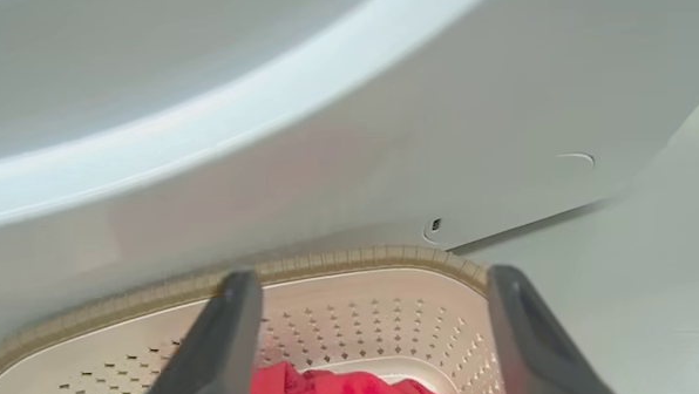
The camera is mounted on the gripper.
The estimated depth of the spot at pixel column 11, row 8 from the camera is 174 mm.
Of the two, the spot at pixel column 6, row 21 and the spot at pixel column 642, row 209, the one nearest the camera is the spot at pixel column 6, row 21.
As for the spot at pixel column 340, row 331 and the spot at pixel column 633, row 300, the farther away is the spot at pixel column 633, row 300.
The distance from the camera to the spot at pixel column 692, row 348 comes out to 418 mm.
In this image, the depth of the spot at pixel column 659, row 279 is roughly 439 mm.
